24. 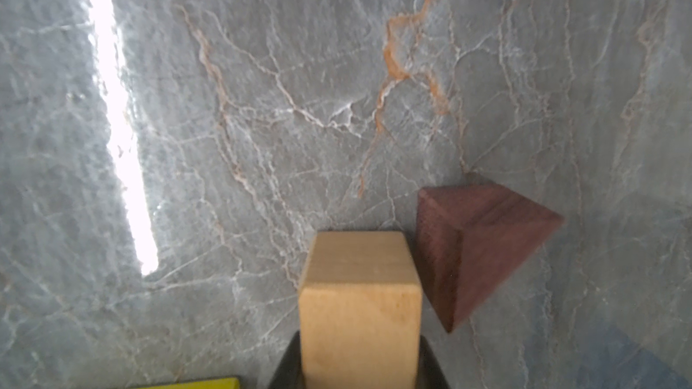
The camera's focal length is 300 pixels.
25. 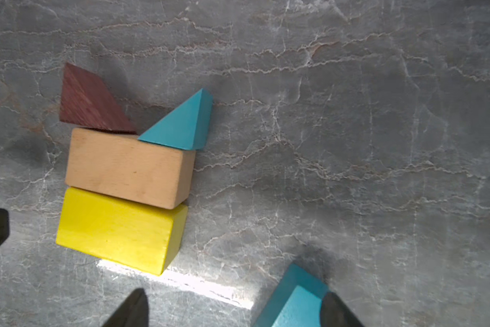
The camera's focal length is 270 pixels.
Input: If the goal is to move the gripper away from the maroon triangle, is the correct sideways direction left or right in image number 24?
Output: Left
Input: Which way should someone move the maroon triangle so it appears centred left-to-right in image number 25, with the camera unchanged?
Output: Right
